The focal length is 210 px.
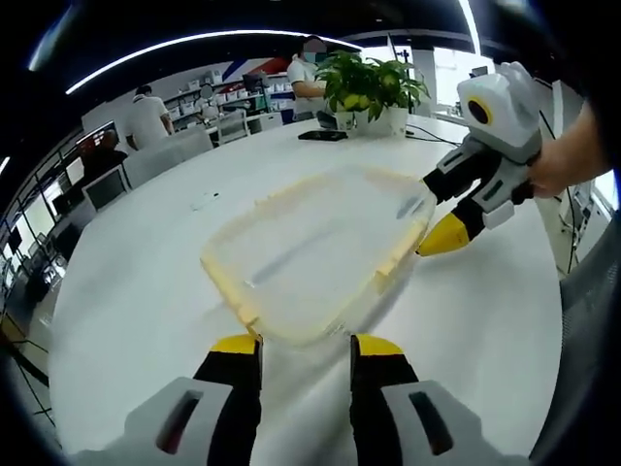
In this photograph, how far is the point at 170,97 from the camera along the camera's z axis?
3.26 m

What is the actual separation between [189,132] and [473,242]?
1.11 metres

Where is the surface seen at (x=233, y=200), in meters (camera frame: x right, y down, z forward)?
(-0.129, -0.070, 0.339)

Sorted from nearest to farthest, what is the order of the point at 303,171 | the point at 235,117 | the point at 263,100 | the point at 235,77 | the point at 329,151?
the point at 303,171, the point at 329,151, the point at 235,117, the point at 263,100, the point at 235,77

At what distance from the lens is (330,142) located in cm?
57.7

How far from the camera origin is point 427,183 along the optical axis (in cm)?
17.9

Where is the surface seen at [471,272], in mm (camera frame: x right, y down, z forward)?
(171, 33, 162)

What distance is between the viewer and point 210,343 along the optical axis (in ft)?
0.47

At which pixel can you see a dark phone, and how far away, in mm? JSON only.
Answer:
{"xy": [320, 136], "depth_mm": 625}

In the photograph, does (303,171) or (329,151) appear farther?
(329,151)

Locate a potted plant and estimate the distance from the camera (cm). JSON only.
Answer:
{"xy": [368, 87], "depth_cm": 48.4}

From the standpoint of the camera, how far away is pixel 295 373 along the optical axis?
0.402 ft

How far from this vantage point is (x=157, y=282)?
0.669ft

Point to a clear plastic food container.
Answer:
(320, 248)

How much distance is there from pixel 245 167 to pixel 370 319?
1.516 ft

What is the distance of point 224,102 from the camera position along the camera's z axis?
426.4 centimetres

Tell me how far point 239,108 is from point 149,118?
370.9 cm

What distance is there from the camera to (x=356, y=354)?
0.08 meters

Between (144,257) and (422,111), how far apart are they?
10.857 feet

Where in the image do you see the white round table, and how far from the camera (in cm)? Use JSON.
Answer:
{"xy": [136, 282], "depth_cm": 20.8}

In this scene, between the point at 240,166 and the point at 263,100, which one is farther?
the point at 263,100
